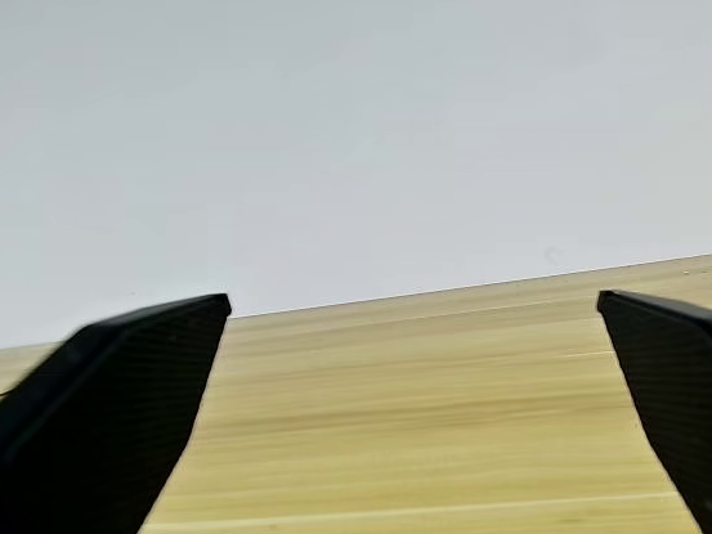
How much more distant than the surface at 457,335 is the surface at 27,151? 0.185 meters
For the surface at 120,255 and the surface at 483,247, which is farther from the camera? the surface at 120,255
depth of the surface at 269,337 0.600 meters
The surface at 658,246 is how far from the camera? 0.545 meters
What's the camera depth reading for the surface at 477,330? 0.476 meters
